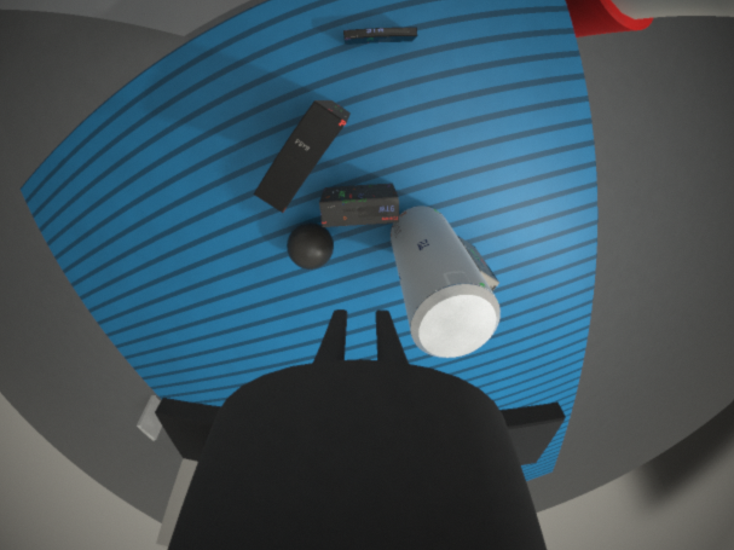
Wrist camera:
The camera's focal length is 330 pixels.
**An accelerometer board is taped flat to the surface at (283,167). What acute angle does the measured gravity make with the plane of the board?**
90°

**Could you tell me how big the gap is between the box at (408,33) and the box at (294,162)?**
2 inches

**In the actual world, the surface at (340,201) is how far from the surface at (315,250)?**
2 inches

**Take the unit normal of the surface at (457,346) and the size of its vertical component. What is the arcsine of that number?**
90°

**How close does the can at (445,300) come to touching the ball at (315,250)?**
2 inches

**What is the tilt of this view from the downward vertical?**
30°

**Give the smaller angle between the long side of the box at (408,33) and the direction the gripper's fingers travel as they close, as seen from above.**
5°

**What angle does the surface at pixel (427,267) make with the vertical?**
0°

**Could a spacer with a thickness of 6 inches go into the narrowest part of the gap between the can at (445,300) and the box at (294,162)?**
no

